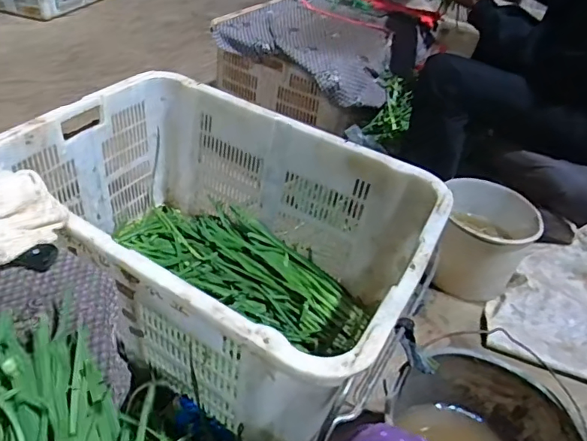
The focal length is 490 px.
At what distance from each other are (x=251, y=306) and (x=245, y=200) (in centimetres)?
25.5

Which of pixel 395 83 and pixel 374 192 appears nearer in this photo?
pixel 374 192

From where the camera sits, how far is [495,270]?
1210 mm

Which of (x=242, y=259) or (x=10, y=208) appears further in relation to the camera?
(x=242, y=259)

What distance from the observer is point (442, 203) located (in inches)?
32.82

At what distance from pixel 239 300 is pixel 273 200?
23.3 centimetres

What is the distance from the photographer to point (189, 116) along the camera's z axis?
109.0 cm

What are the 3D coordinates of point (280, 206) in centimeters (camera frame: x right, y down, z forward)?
(-3.1, -3.5, 110.5)

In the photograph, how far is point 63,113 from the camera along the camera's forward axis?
35.17 inches

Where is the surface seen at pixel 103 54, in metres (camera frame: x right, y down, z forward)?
(-0.814, -0.711, 1.976)

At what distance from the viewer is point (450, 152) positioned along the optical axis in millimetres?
1263

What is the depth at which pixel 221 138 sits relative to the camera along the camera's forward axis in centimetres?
108.5

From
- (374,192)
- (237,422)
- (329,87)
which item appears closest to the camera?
(237,422)

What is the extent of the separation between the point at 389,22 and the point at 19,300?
1.519m

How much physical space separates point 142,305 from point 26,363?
10.18 inches

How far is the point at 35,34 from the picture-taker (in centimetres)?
212.5

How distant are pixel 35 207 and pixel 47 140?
308 mm

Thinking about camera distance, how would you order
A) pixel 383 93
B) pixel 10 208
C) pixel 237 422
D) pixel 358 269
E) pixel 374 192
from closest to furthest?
pixel 10 208 < pixel 237 422 < pixel 374 192 < pixel 358 269 < pixel 383 93

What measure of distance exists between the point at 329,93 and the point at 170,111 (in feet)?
1.297

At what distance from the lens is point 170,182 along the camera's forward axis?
1.225 metres

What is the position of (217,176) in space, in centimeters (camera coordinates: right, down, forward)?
(-18.2, -10.8, 115.4)

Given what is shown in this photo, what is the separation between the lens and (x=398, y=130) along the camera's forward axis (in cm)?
142.5

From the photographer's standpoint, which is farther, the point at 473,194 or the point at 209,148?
the point at 473,194
